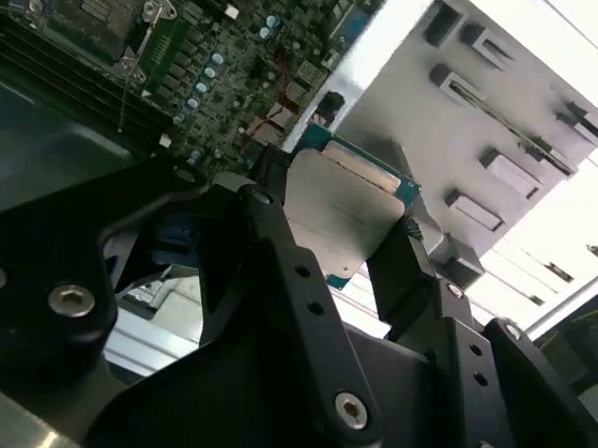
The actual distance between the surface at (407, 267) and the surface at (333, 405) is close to 8 cm.
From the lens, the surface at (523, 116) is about 35 cm away.
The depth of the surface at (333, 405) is 6 cm.
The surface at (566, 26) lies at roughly 32 cm from the camera.
